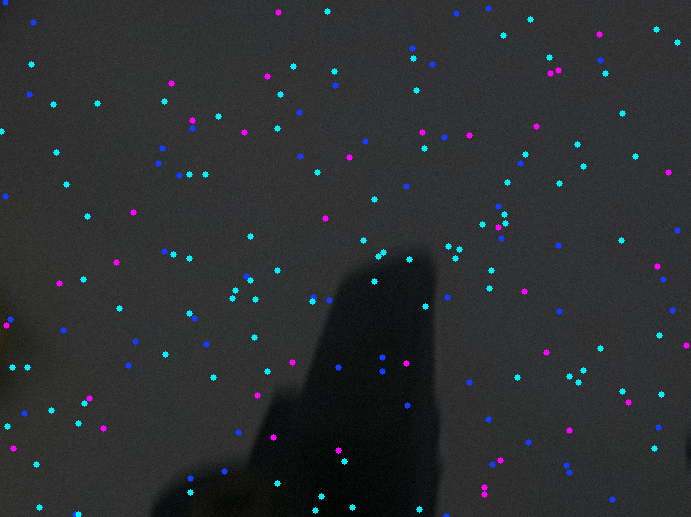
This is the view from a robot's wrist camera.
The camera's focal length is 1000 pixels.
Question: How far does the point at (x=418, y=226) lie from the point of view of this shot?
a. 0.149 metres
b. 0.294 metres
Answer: b

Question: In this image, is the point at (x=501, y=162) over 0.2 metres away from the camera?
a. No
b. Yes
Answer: b

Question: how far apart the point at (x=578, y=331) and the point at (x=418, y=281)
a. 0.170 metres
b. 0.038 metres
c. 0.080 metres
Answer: a

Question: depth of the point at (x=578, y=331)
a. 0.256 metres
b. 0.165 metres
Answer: a

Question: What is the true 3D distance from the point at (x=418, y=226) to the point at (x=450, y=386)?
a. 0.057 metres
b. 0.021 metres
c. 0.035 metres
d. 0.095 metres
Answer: a

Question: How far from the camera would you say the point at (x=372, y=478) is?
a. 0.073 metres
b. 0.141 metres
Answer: a

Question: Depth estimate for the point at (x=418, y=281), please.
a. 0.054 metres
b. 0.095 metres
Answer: b

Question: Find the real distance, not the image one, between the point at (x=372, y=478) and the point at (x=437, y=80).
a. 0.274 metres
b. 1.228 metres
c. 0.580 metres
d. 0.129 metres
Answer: a

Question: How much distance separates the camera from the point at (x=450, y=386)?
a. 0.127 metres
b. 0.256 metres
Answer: b

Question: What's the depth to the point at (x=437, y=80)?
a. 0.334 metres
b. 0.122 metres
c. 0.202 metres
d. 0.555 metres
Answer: a

